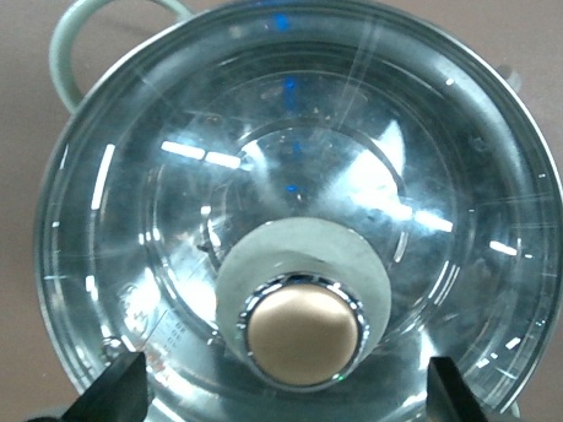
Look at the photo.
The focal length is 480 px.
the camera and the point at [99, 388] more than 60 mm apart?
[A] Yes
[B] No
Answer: A
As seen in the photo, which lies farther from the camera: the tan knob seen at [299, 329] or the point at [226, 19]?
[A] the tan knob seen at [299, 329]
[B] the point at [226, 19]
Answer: B
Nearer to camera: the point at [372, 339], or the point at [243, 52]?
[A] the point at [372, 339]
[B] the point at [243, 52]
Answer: A
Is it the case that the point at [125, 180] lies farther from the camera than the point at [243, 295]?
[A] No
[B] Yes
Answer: B
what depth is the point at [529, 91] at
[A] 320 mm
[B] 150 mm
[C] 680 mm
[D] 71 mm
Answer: A
